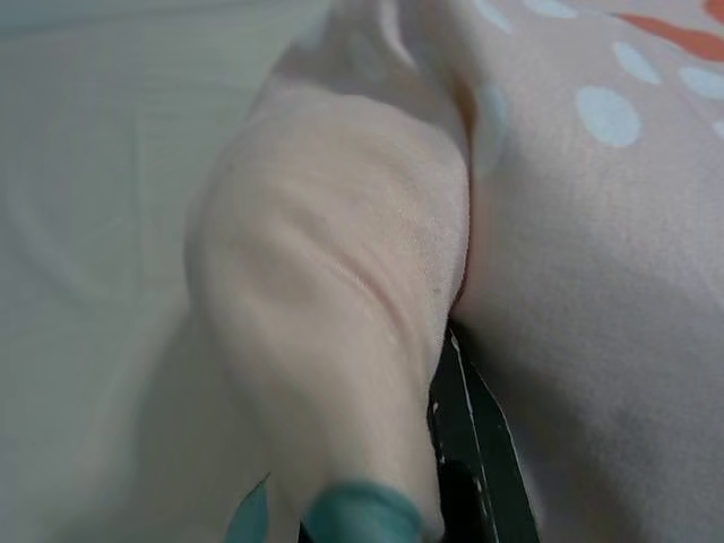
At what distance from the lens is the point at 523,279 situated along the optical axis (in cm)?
8.3

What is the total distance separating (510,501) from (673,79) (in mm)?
108

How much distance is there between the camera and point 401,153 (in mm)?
89

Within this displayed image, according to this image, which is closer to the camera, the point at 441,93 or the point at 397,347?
the point at 397,347

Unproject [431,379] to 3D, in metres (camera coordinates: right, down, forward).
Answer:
(0.010, 0.017, 0.073)

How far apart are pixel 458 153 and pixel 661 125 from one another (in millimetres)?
42

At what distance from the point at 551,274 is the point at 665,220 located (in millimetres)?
21

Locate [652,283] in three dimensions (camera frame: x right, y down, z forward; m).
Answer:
(0.047, 0.002, 0.075)

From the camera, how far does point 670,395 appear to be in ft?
0.238

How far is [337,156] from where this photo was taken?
88mm

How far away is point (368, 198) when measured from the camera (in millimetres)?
81

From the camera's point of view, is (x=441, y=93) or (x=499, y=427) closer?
(x=499, y=427)

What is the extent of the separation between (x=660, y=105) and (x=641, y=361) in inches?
2.29

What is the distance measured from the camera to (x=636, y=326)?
7.5cm

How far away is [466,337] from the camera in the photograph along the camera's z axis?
8.9cm

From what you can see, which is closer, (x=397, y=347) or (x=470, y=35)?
(x=397, y=347)

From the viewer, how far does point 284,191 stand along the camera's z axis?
7.9 centimetres

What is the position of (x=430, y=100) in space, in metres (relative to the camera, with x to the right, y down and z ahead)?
(0.014, -0.036, 0.097)

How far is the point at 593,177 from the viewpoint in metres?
0.083
